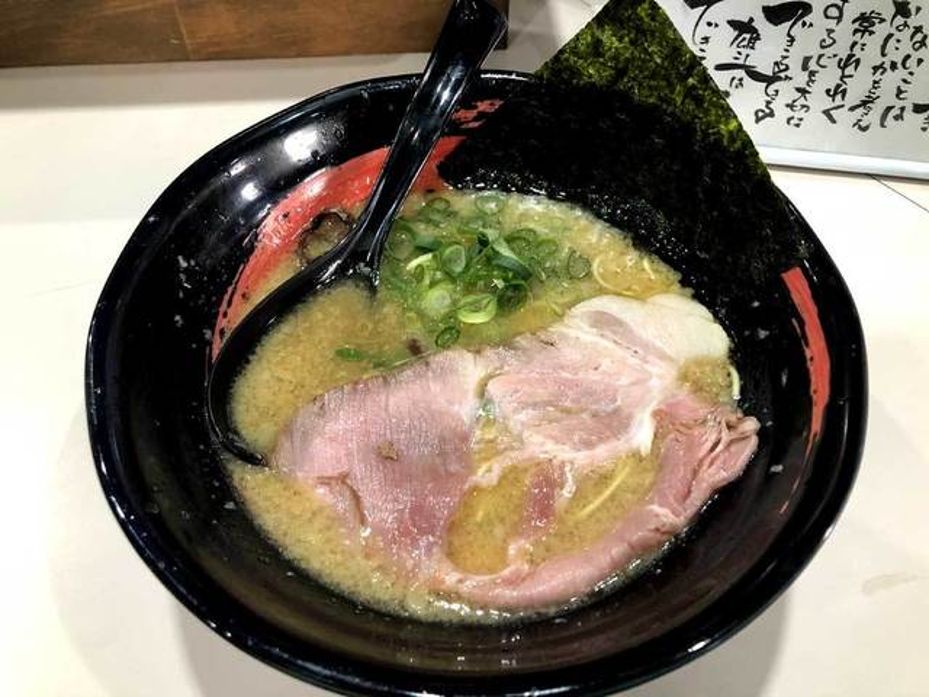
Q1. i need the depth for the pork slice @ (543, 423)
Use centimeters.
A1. 36.9 centimeters

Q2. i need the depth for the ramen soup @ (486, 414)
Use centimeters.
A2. 37.0 centimeters

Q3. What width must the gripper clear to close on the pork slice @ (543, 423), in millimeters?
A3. 67 millimeters

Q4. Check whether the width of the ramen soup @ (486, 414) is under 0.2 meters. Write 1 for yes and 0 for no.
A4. 1

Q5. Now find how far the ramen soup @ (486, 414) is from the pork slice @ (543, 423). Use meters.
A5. 0.015 meters

